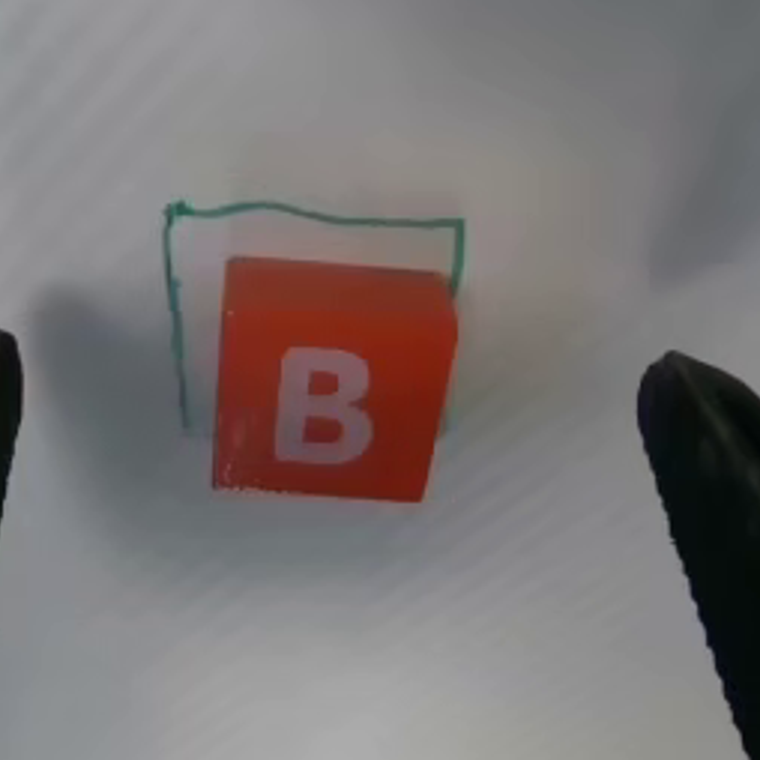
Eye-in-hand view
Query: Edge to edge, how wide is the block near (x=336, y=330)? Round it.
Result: 0.03m
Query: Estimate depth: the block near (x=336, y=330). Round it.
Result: 0.12m
